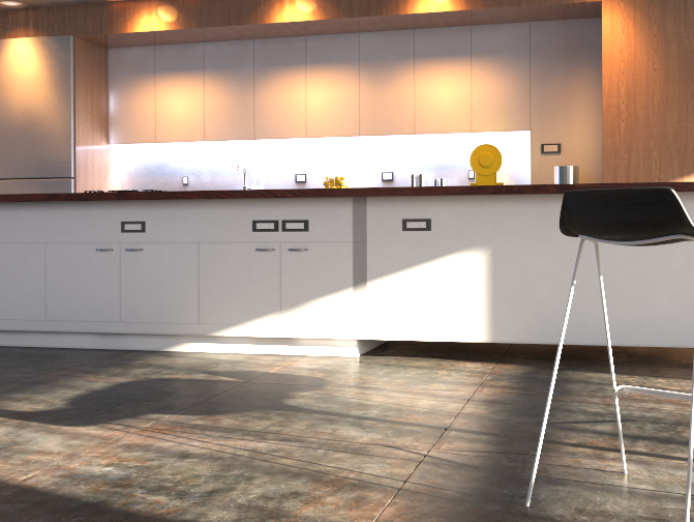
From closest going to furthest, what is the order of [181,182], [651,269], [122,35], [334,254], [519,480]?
[519,480]
[651,269]
[334,254]
[122,35]
[181,182]

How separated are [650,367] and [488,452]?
83.3 inches

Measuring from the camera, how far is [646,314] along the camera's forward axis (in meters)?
4.78

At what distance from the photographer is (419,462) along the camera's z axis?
2.88 m

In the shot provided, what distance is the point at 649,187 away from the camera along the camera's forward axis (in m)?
2.19

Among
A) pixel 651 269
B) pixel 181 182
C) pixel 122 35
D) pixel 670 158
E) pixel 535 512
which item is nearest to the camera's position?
pixel 535 512

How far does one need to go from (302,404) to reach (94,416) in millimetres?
834

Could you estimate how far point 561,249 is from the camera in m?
4.89

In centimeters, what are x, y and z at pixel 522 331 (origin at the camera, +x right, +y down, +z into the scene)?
(95, 38, 496)

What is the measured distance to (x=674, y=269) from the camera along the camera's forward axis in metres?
4.74

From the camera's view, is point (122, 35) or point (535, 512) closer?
point (535, 512)

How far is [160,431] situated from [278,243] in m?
2.10

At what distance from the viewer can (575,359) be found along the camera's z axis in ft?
16.7

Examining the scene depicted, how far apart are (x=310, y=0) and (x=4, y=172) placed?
3140mm

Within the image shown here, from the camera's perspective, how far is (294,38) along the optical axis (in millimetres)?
8033

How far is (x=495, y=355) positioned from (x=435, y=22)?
132 inches

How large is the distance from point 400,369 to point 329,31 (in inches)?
157

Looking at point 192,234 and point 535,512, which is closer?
point 535,512

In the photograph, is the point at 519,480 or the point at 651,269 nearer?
the point at 519,480

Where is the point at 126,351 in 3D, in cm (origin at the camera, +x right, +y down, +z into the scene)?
(-133, 55, 558)

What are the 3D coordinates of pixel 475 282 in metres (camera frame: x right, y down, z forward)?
(0.70, 0.12, 5.02)

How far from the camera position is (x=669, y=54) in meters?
6.68

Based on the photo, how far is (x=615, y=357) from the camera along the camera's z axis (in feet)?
16.9
